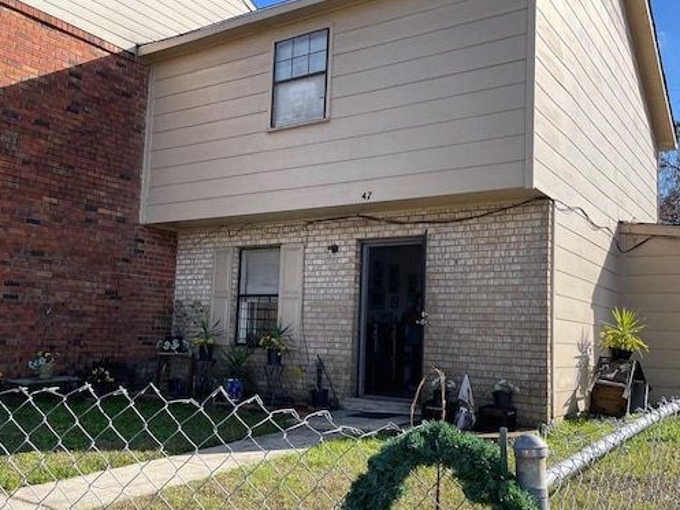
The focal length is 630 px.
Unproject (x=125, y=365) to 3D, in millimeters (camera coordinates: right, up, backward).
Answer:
(-3425, -1769, -9998)

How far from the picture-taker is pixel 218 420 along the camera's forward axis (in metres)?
7.42

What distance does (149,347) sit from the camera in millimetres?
10422

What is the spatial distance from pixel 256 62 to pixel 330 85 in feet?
4.92

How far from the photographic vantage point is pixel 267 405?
9.11 metres

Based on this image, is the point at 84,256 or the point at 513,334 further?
the point at 84,256

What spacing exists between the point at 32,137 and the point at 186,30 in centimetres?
392

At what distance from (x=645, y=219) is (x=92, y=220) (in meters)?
10.5

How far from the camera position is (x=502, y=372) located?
7.70 meters

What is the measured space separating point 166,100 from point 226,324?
3877 mm

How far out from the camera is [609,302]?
32.1ft

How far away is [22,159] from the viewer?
8.94 metres

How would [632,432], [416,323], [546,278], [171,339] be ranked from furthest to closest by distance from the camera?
[171,339] > [416,323] > [546,278] > [632,432]

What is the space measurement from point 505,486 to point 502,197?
667cm

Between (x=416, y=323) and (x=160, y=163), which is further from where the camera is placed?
(x=160, y=163)

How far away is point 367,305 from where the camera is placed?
9.21 m

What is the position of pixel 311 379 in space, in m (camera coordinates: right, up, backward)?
(-0.42, -1.82, -9.16)

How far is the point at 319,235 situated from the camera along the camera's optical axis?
31.0 feet

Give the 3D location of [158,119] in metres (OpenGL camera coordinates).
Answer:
(-3.05, 2.26, -10.63)

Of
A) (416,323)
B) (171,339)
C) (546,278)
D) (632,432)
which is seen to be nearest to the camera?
(632,432)

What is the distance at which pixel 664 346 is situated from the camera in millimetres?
9593

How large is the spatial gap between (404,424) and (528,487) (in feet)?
20.1
